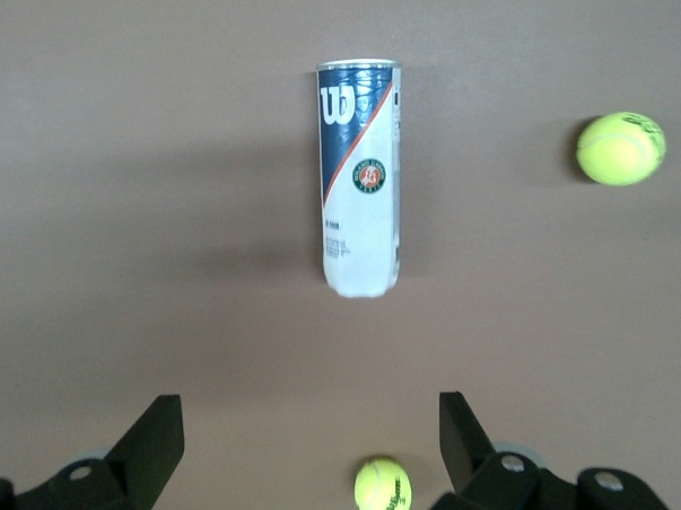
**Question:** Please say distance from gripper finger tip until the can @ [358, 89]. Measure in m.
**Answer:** 0.268 m

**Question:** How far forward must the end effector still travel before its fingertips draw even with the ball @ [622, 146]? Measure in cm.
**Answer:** 22.7 cm

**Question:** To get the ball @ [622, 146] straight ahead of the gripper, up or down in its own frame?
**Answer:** up

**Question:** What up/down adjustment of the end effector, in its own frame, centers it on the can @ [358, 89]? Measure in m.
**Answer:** up: 0.160 m

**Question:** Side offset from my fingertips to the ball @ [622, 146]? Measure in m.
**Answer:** right: 0.260 m

